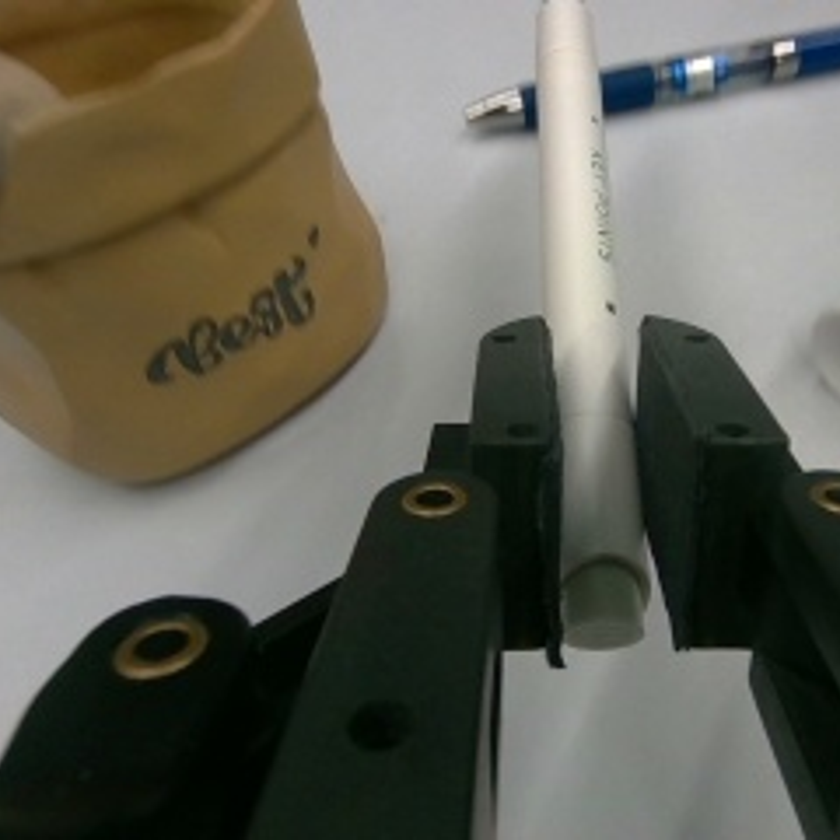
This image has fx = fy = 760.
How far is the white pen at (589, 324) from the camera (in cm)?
10.9
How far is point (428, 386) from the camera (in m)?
0.169
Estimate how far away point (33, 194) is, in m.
0.104
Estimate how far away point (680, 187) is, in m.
0.200
